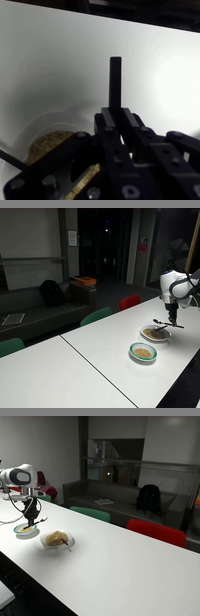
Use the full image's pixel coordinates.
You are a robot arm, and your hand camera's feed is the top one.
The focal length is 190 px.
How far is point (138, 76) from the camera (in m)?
0.332
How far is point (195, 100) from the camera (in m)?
0.322
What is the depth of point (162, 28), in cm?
32.3
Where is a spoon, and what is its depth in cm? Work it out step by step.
Position in the image: (115, 81)
Edge pixels: (115, 107), (115, 56)
Apparent size = 107 - 56 = 51 px
Actual size ≈ 4.4 cm
Distance from the camera = focal length × actual size / apparent size = 190 × 4.4 / 51 = 16.4 cm
